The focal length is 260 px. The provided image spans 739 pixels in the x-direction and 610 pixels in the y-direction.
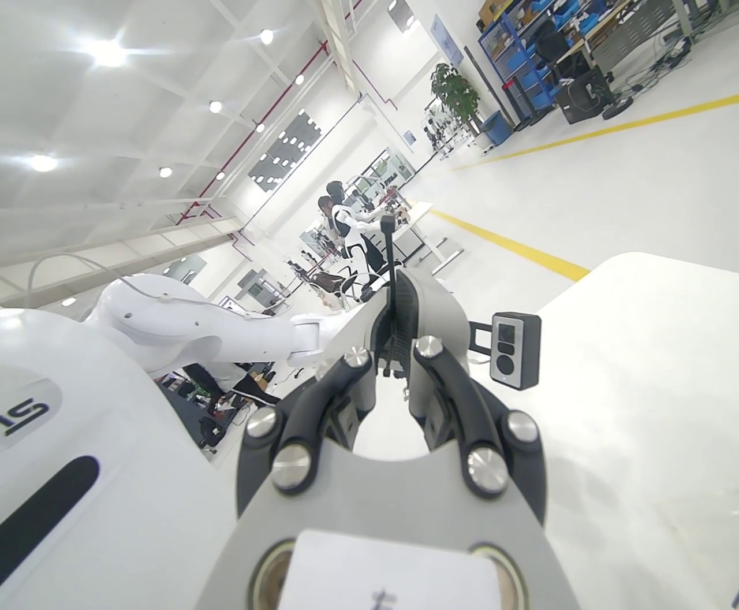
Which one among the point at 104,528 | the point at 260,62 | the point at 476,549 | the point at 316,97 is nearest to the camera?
the point at 476,549

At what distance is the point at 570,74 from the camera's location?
3.128m

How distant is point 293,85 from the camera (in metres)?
5.970

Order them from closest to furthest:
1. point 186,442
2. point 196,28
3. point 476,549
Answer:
point 476,549
point 186,442
point 196,28

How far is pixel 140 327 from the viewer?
1.032 ft

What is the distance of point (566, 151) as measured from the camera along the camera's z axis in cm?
282.0

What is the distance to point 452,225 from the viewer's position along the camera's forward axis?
3636 mm

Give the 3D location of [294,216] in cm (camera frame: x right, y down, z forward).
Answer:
(-247.8, -174.7, 655.4)

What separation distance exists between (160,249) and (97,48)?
10.850ft

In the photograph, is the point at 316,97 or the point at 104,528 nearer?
the point at 104,528

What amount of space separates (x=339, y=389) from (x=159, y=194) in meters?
7.138

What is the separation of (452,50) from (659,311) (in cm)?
556.3

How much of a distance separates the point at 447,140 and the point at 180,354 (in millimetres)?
6800

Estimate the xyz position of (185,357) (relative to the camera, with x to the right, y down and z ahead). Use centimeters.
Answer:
(-31.2, 10.8, 38.8)

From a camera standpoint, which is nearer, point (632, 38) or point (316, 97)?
point (632, 38)

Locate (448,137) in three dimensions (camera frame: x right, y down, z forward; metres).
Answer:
(1.324, -3.451, 5.997)

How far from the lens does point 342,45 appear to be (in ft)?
17.852

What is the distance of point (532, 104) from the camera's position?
4227 mm

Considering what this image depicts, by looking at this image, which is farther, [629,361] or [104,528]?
[629,361]

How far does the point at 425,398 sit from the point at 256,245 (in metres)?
7.402

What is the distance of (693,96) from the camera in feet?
6.399

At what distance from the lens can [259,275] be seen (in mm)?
6344

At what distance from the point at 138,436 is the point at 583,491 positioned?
521mm
